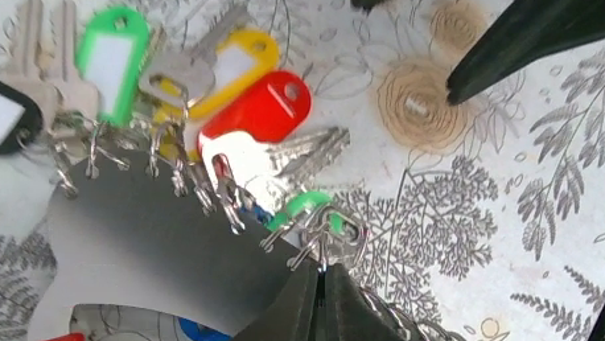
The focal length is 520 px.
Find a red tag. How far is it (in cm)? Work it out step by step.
Position in the image: (274, 103)
Edge pixels: (236, 98), (272, 142)
Apparent span = √((272 − 236)² + (142 − 98)²) = 57 px
Real span ≈ 2.0 cm
Distance from the camera = focal length × real span / apparent span = 520 × 2.0 / 57 = 18.2 cm
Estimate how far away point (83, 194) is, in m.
0.16
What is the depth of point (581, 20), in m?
0.13
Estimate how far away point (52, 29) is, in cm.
17.7
